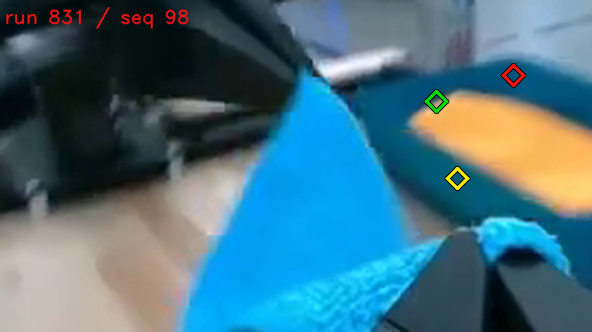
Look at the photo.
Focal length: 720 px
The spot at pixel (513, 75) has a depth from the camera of 636 millimetres.
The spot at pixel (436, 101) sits 606 millimetres from the camera.
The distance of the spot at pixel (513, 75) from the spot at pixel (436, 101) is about 89 millimetres.
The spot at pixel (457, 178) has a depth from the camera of 475 millimetres.
